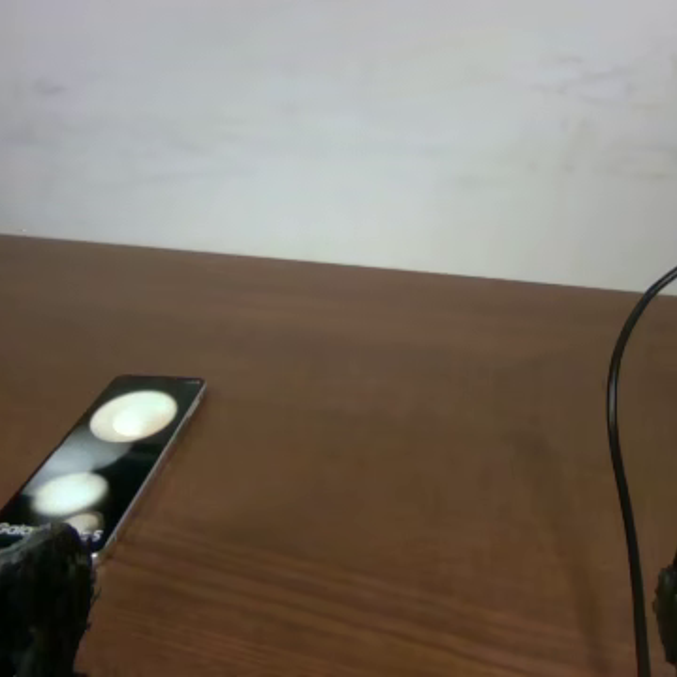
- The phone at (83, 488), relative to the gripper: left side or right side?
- The phone at (83, 488)? left.
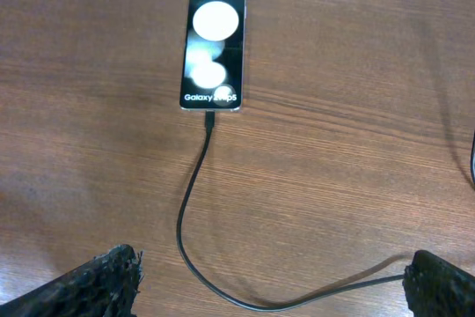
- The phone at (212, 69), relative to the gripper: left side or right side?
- The phone at (212, 69)? left.
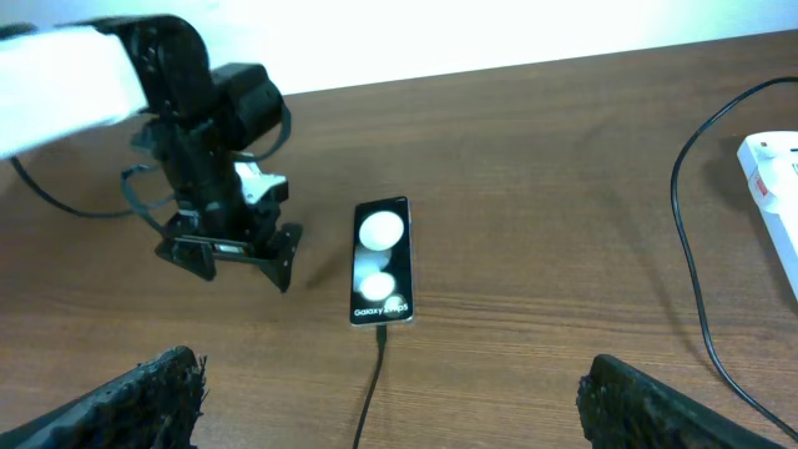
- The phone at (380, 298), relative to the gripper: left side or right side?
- The phone at (380, 298)? left.
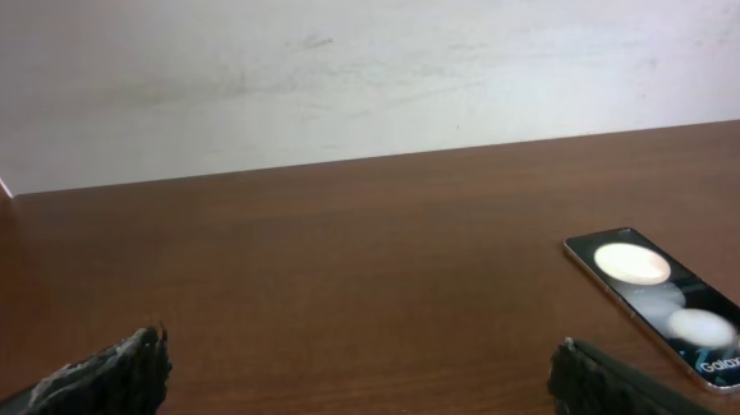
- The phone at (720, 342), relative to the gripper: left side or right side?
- The phone at (720, 342)? right.
